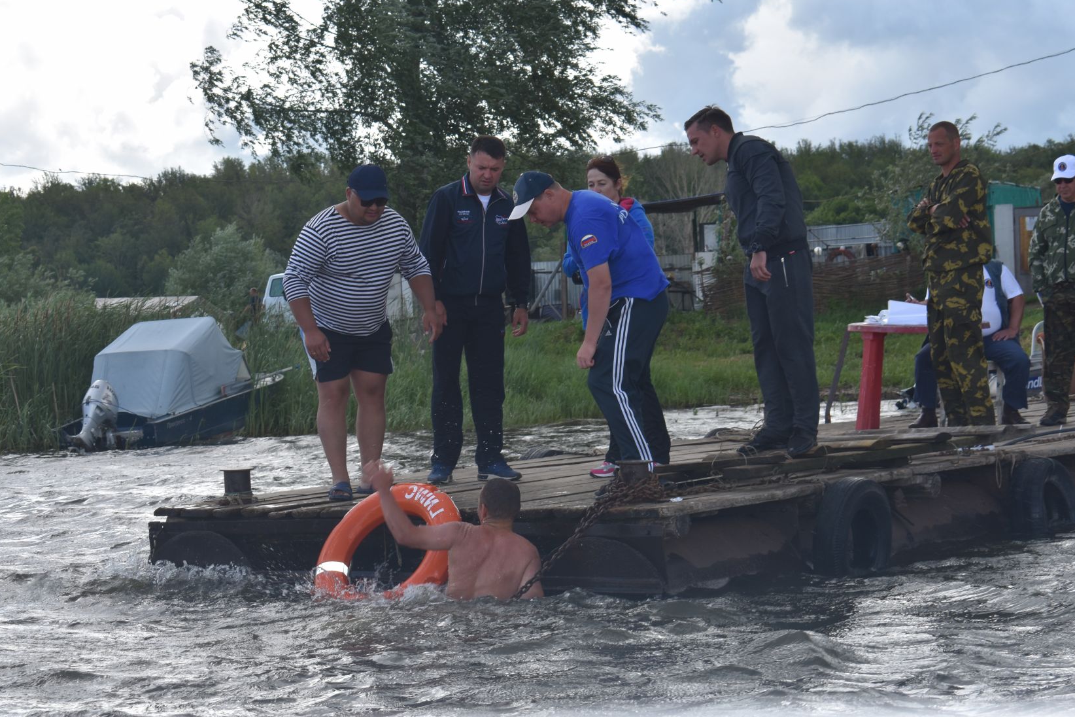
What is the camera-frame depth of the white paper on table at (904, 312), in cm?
1901.6
